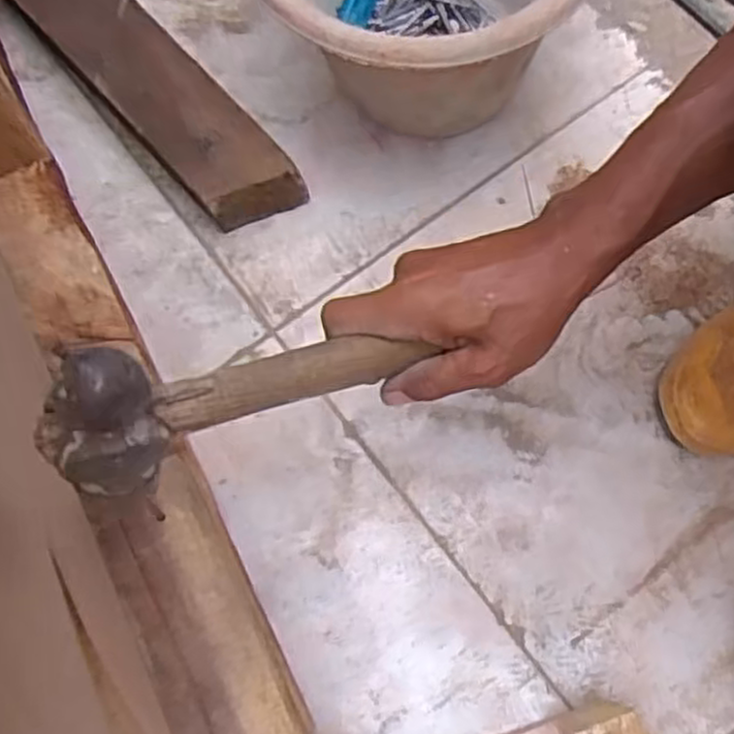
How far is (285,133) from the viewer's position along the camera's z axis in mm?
620

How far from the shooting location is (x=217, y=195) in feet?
1.81

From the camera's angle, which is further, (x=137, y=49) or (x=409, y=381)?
(x=137, y=49)

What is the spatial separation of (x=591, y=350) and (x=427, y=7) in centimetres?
30.6

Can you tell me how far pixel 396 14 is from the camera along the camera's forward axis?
2.014 feet

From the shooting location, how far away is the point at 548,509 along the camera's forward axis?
50.1cm

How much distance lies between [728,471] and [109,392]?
0.41 metres

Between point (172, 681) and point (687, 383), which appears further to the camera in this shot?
point (687, 383)

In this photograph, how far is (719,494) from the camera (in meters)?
0.50

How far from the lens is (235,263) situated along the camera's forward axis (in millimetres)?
586

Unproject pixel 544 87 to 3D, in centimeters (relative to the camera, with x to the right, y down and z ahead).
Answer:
(14.6, -22.7, 61.4)

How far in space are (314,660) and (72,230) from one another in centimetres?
33.5

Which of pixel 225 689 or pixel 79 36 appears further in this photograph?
pixel 79 36

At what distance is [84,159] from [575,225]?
42.5 centimetres

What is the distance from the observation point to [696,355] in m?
0.48

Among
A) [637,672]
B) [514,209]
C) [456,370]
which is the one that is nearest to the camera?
[456,370]

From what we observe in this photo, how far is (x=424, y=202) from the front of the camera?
586mm

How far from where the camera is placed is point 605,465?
1.663ft

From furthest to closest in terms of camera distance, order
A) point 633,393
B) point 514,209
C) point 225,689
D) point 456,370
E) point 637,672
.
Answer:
point 514,209
point 633,393
point 637,672
point 225,689
point 456,370

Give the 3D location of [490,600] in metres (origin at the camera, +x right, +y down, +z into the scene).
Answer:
(0.081, 0.153, 0.489)

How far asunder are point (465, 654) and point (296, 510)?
146mm

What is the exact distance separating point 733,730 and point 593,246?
1.071 feet

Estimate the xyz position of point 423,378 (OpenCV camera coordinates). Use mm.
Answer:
(29, 6, 374)
